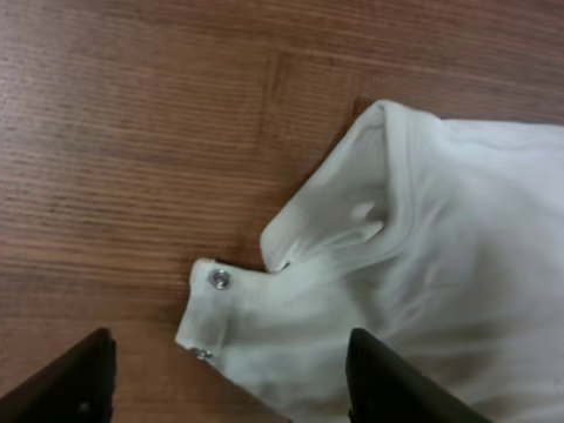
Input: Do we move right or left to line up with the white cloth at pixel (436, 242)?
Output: right
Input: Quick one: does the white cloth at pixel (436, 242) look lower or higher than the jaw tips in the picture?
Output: higher
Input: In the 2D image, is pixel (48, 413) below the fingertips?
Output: yes
